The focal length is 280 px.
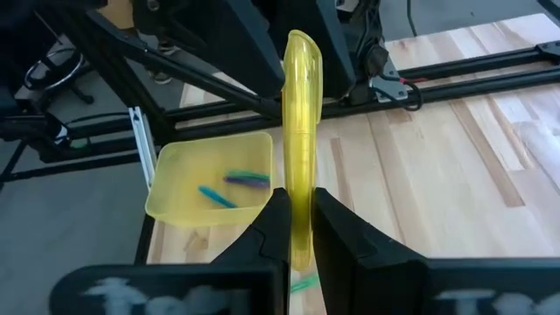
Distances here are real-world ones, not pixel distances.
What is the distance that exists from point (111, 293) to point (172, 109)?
578 mm

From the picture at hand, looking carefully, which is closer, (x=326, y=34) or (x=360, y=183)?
(x=326, y=34)

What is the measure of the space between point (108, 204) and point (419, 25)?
2.226 metres

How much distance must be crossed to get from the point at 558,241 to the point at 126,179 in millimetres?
1767

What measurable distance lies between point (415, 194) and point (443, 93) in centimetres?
19.9

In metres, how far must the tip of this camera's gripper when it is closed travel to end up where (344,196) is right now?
0.335

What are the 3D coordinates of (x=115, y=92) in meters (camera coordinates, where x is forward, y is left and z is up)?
(0.443, 0.253, 0.099)

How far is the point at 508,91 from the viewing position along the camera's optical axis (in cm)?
47.7

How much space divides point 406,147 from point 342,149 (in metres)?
0.100

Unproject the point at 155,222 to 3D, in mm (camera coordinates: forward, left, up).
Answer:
(465, 201, -109)

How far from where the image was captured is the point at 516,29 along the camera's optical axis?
552mm

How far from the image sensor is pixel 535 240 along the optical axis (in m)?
0.348

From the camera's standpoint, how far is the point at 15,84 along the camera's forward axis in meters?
2.336

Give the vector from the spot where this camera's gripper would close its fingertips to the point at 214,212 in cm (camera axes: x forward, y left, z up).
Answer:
(28.3, 9.7, -5.9)

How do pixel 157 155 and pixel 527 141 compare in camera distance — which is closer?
pixel 527 141

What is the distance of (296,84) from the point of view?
10.0 cm

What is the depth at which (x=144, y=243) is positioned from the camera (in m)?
0.446

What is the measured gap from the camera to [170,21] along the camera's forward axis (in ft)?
0.412

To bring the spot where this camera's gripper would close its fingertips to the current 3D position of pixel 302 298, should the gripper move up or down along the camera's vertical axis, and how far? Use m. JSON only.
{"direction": "down", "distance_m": 0.163}

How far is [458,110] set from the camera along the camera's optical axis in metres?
0.475

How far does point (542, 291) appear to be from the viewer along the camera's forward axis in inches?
1.40

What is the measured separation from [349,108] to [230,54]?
0.422 meters

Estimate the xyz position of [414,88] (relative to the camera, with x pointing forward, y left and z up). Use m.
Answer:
(0.479, -0.230, 0.113)

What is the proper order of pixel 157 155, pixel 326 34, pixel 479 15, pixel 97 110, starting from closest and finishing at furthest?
1. pixel 326 34
2. pixel 157 155
3. pixel 479 15
4. pixel 97 110

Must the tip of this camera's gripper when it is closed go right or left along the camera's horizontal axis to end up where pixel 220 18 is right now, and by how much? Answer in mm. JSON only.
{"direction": "left", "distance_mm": 31}

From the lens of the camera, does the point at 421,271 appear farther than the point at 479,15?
No

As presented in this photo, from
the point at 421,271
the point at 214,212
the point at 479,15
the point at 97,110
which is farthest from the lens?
the point at 97,110
